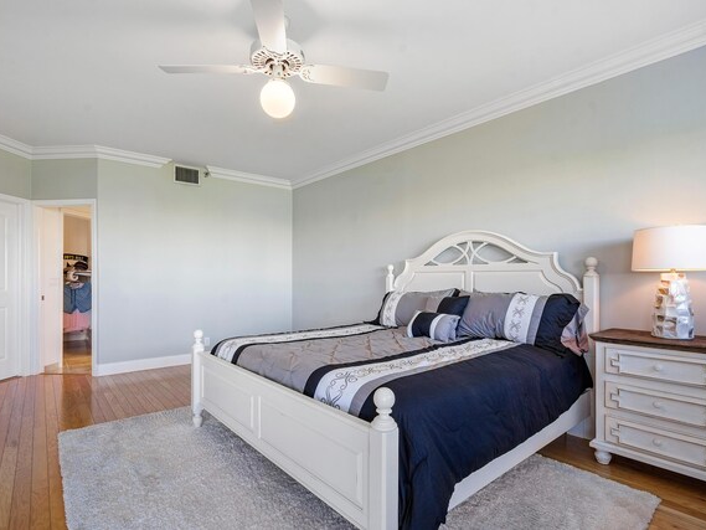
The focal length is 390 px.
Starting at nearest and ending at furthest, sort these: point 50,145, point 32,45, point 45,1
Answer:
1. point 45,1
2. point 32,45
3. point 50,145

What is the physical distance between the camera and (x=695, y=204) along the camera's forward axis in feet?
8.09

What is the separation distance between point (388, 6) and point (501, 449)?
2380 millimetres

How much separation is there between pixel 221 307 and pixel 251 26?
12.7ft

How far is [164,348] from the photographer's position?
4889mm

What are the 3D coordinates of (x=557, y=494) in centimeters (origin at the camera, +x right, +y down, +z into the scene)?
(109, 122, 212)

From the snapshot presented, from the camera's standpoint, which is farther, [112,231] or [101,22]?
[112,231]

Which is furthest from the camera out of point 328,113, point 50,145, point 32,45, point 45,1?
point 50,145

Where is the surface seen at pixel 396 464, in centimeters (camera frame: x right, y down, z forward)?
(16, 75, 147)

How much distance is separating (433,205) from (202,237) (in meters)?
3.11

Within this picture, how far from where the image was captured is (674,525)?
6.18 feet

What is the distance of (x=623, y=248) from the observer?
9.01 ft

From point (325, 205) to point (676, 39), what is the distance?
3829 mm

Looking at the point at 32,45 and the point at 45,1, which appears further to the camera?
the point at 32,45

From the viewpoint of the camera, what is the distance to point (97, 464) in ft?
7.80

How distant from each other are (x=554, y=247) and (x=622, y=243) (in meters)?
0.45

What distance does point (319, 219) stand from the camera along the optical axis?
18.2 ft

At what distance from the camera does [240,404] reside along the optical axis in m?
2.45

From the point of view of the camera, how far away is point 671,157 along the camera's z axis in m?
2.56

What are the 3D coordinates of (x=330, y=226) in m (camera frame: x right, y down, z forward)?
(-0.31, -0.52, 5.33)

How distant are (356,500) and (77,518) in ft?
4.59

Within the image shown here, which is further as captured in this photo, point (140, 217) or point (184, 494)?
point (140, 217)

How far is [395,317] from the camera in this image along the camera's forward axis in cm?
354
